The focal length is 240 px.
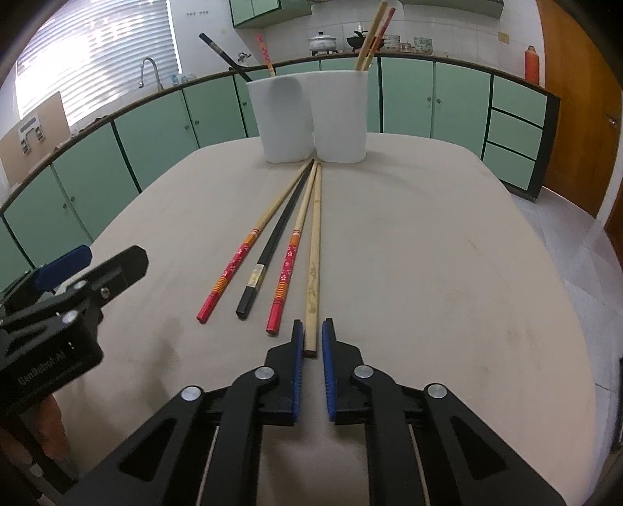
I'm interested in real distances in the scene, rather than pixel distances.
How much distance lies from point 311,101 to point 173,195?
226mm

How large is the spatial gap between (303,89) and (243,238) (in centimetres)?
19.1

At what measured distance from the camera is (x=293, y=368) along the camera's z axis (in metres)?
0.082

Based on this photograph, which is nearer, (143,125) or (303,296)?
(303,296)

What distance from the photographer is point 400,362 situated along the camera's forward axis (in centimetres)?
10.8

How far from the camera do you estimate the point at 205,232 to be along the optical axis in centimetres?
20.9

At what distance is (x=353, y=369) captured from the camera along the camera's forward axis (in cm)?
7.8

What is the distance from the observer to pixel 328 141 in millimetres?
268

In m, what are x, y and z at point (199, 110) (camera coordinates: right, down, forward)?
(-0.738, -1.020, 1.206)

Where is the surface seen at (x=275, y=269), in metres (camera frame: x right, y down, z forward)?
(-0.024, 0.003, 0.163)

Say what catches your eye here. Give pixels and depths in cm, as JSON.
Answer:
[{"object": "white double holder", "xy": [312, 117], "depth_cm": 25.7}, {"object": "beige table", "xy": [428, 253], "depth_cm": 15.8}]

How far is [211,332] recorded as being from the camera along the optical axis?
13.2cm

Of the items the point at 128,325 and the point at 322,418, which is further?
the point at 128,325

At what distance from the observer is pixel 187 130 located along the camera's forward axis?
1.207 meters

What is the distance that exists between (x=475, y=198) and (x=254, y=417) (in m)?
0.267

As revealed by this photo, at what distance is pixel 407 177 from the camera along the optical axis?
24.3 cm

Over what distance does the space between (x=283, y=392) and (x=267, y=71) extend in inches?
87.37

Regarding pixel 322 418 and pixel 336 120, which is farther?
pixel 336 120
